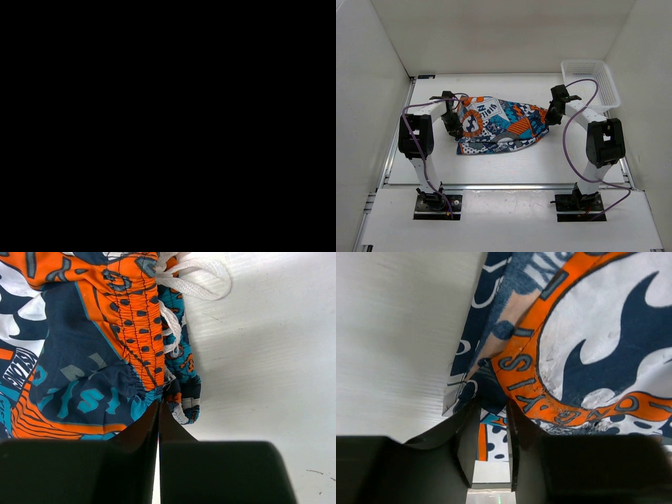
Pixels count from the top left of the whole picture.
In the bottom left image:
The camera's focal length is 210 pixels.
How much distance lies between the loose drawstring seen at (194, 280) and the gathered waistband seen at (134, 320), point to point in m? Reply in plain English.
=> Straight-line distance, the loose drawstring seen at (194, 280) to the gathered waistband seen at (134, 320): 0.051 meters.
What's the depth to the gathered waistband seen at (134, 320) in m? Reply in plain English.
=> Looking through the camera, the gathered waistband seen at (134, 320) is about 0.137 meters away.
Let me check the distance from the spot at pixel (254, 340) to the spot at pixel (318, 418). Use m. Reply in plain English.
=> Taking depth into account, the spot at pixel (254, 340) and the spot at pixel (318, 418) are 0.092 meters apart.
